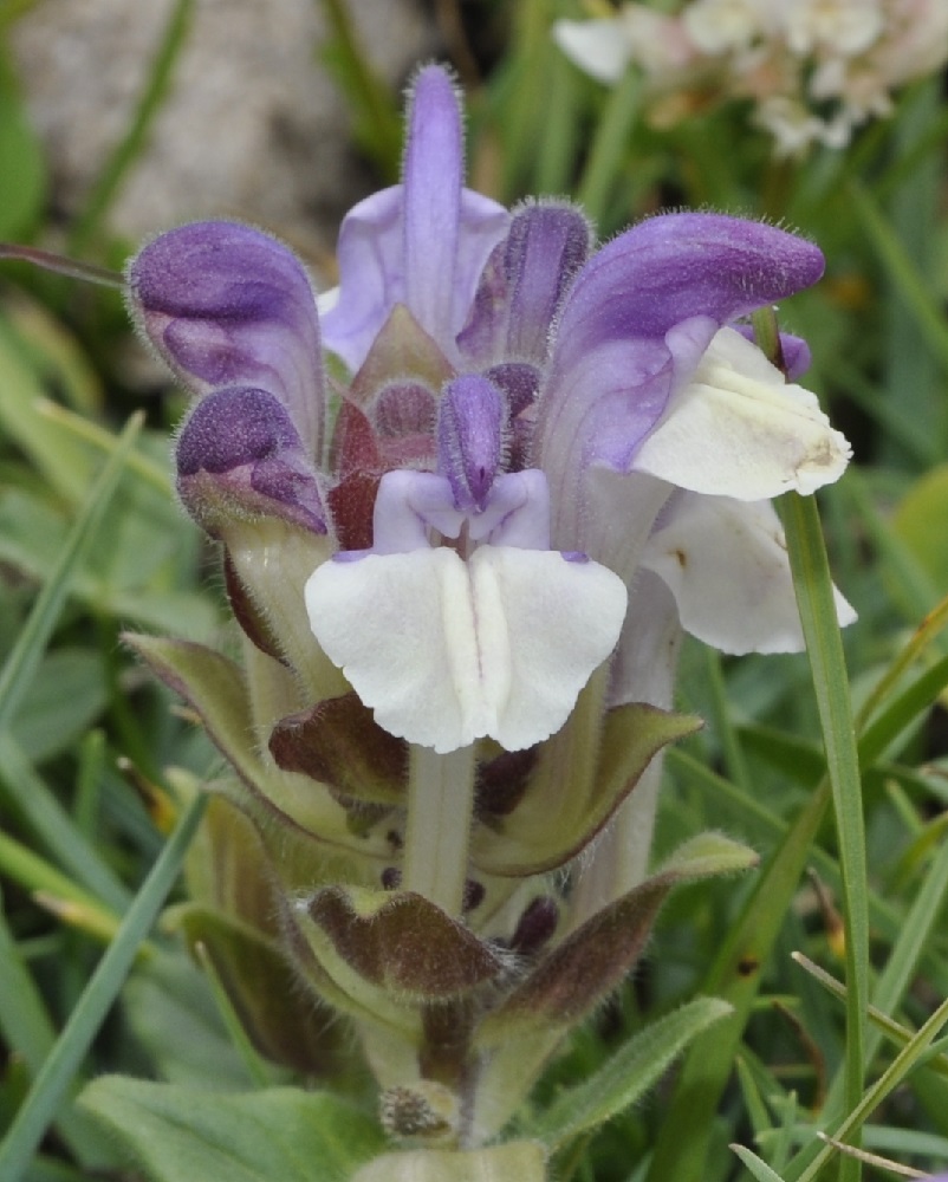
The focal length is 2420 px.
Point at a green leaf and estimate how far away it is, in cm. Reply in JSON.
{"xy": [624, 1073], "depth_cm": 11.1}
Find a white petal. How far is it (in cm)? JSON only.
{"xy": [466, 638], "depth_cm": 9.7}
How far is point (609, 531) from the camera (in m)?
0.110
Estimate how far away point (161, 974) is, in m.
0.132
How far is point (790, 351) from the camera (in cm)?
11.5
